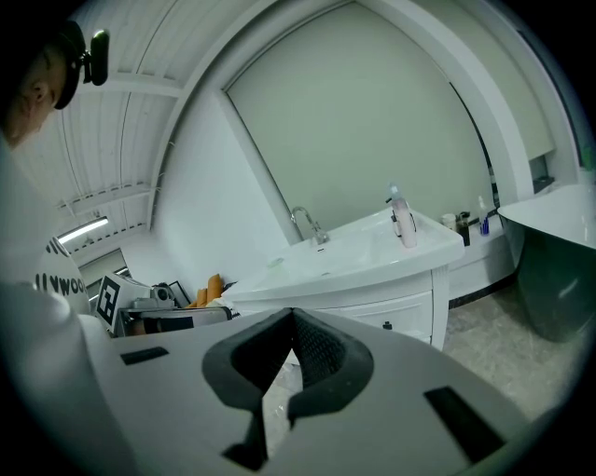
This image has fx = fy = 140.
Prompt: In terms of distance from the camera, by what margin does the spot at (230, 183) exceed the spot at (320, 278)? Roughly is fine. Reply in plain English.
Response: Roughly 26 inches farther from the camera.

Prompt: The spot at (334, 150) or the spot at (187, 236): which one is nearer the camera? Reply in plain English.
Response: Pretty sure it's the spot at (334, 150).

Prompt: How far is the spot at (187, 236) away from the spot at (279, 120)? Roughly is fine. Reply in plain English.
Response: About 74 inches, straight-line.

Prompt: Need depth of the spot at (273, 125) from the camera. Roughly is fine. Reply in plain English.
Response: Somewhere near 36 inches.

Prompt: Measure the spot at (273, 125) to the spot at (230, 183), straight line. Roughly is fine. Reply in plain English.
Response: Around 23 inches, point to point.

